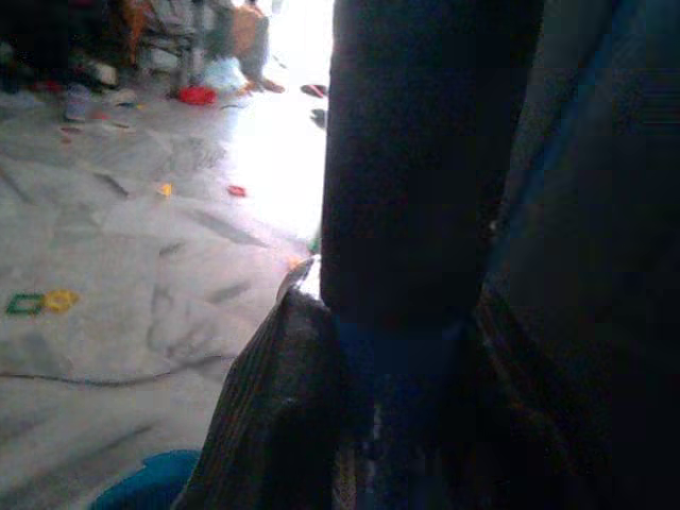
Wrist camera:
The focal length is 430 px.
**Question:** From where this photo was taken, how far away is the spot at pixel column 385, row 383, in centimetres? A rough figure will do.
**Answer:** 7cm

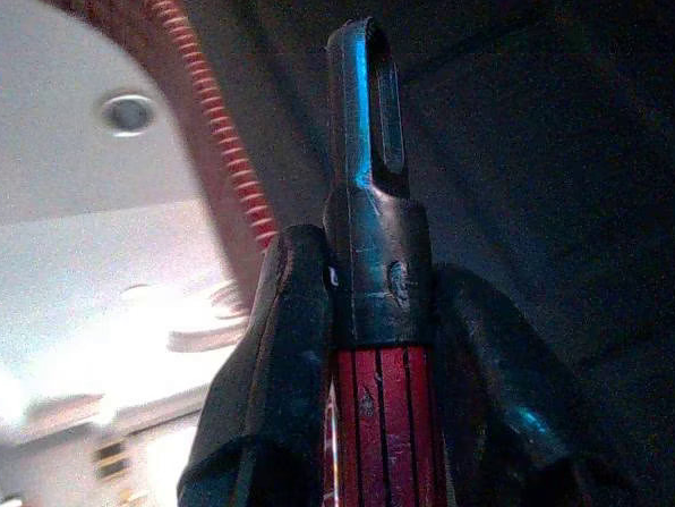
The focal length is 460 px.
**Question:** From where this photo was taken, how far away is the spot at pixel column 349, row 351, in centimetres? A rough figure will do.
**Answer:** 8cm

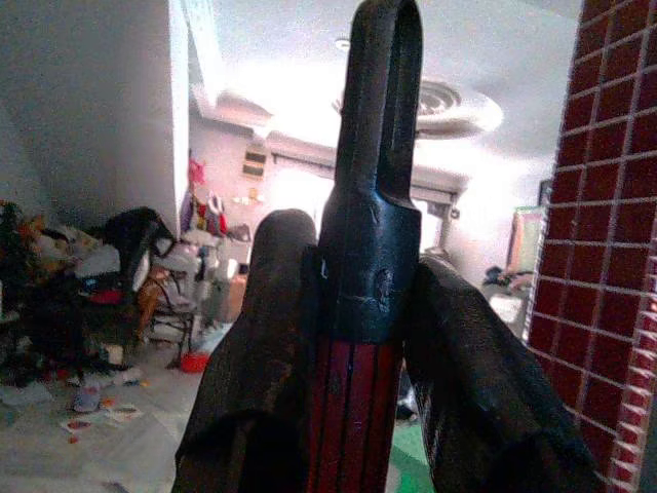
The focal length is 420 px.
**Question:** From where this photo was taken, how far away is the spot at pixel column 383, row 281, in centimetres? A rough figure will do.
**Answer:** 8cm

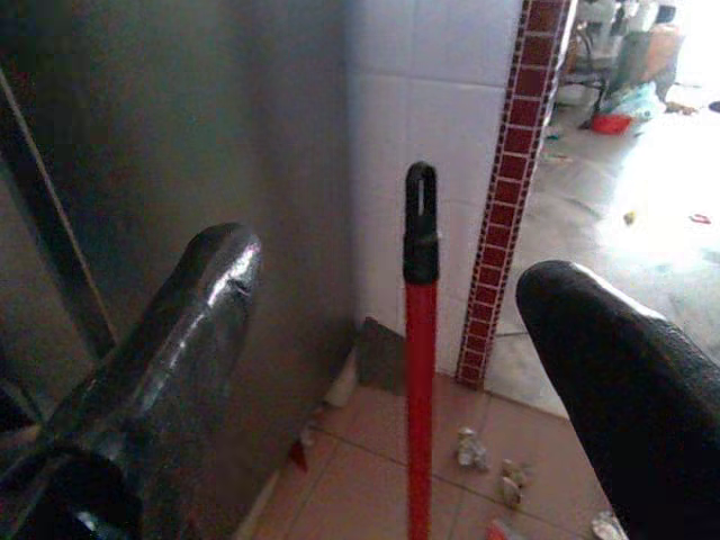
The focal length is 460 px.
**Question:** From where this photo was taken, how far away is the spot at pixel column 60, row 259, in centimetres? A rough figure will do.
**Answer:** 41cm

